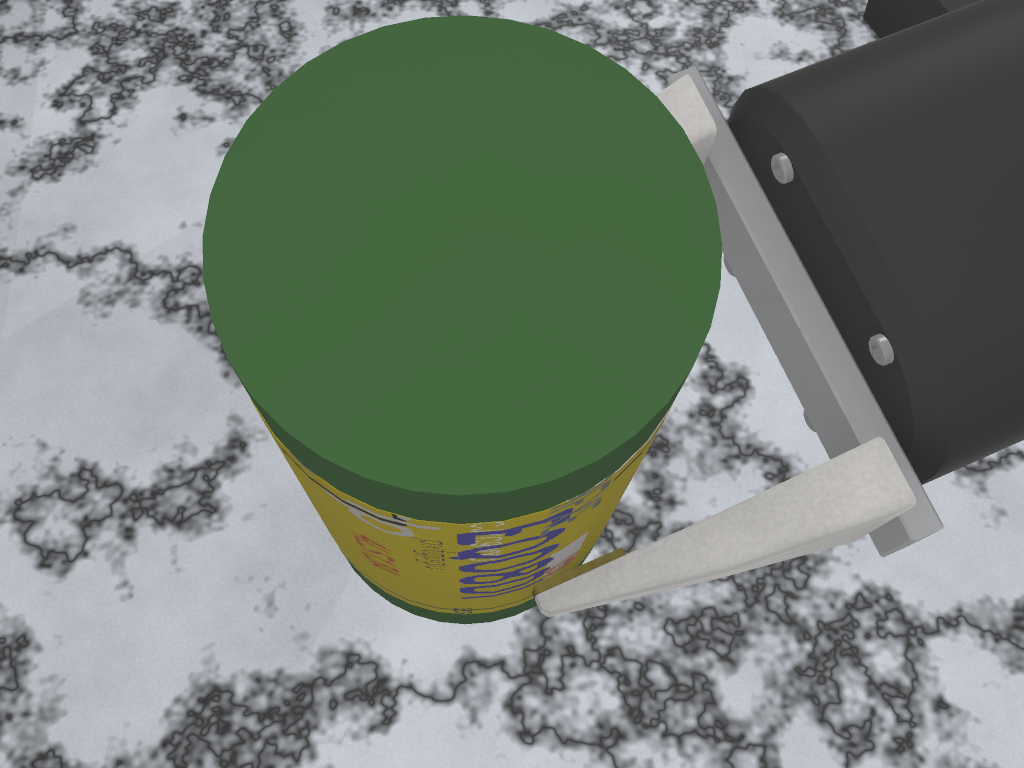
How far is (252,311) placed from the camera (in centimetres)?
12.7

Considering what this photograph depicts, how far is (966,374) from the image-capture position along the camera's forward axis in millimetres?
190

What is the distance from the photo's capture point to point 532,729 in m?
0.373

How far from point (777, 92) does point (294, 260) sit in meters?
0.107

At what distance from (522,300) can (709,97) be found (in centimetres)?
10.6

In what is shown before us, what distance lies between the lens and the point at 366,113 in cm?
13.4

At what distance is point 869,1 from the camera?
0.534 metres

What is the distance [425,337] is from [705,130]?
0.325 ft

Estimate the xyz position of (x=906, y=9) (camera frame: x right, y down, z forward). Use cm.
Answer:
(16.2, -15.4, 51.1)

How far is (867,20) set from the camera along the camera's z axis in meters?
0.540

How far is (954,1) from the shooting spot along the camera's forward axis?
0.489 m

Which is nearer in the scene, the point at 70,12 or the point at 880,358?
the point at 880,358

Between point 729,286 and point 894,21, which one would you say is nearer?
point 729,286

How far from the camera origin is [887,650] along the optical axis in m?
0.387

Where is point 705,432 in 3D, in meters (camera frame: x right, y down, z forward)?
(0.067, 0.017, 0.429)

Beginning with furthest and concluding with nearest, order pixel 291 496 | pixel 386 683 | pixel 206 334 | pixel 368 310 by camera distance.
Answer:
pixel 206 334 → pixel 291 496 → pixel 386 683 → pixel 368 310
